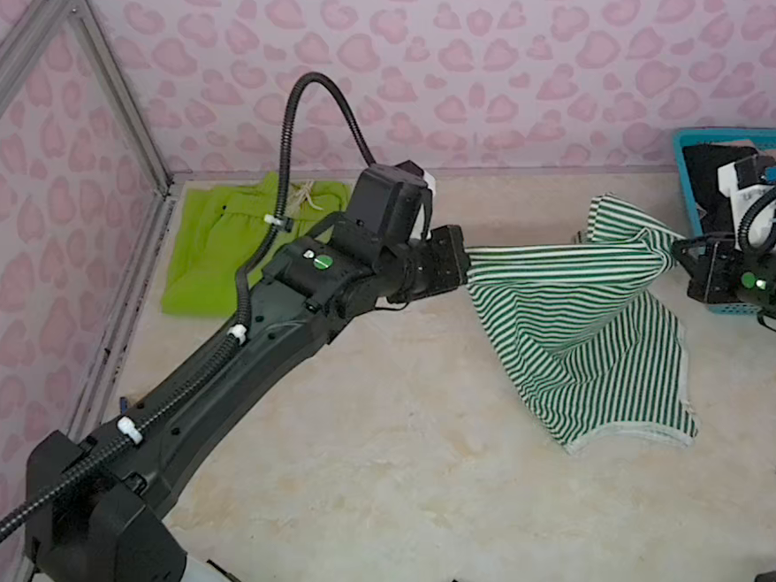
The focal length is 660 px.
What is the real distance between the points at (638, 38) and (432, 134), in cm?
38.5
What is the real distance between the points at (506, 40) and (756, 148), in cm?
47.1
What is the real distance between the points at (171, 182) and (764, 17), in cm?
107.0
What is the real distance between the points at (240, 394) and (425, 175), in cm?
34.0
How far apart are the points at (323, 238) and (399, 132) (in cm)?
61.8
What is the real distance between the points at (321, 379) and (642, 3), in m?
0.748
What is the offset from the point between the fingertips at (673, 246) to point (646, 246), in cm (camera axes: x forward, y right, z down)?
0.6, -2.8, 0.0
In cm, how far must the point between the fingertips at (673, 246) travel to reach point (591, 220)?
10.2
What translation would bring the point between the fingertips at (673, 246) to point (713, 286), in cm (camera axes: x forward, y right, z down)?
-10.1, 0.5, 3.7
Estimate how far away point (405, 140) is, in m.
1.213
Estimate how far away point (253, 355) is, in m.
0.489
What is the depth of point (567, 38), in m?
1.059
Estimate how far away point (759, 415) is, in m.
0.931
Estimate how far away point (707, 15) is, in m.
1.030
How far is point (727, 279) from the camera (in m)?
0.644
